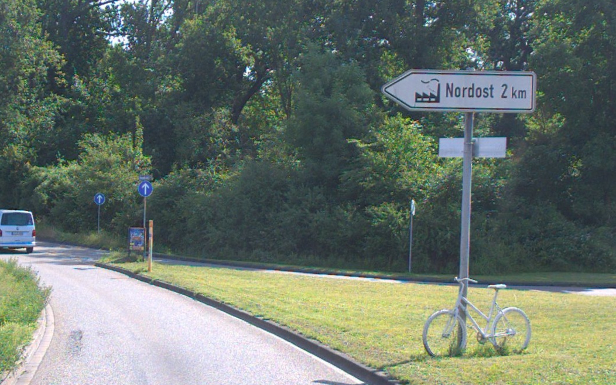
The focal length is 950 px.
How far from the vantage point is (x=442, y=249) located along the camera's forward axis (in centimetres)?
4125

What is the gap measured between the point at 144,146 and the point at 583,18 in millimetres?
30910

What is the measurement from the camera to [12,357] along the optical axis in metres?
9.43

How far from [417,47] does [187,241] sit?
1784 cm

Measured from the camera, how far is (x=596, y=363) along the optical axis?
1225 centimetres

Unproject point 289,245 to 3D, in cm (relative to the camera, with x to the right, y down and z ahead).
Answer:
(-87, 235, 4422)

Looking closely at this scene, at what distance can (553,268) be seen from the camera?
1678 inches

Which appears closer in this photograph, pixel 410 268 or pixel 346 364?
pixel 346 364

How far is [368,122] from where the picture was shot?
49.0m

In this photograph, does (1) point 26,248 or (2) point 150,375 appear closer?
(2) point 150,375

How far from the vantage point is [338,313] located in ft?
66.0

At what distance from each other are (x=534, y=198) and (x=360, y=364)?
37753 mm

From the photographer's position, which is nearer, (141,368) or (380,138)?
(141,368)

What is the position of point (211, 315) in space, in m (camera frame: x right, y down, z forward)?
(-2.10, 2.56, 20.50)

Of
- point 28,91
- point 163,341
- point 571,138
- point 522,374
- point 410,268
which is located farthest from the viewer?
point 28,91

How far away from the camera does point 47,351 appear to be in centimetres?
1316

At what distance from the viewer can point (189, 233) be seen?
49.6 metres

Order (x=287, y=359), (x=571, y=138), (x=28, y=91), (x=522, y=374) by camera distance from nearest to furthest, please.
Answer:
(x=522, y=374) < (x=287, y=359) < (x=571, y=138) < (x=28, y=91)

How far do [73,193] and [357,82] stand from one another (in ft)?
63.4

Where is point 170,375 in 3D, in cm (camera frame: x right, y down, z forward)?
(-166, 210, 1125)

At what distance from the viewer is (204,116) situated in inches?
2711

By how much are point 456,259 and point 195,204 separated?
13.9 metres

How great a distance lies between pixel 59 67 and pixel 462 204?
38.6 metres
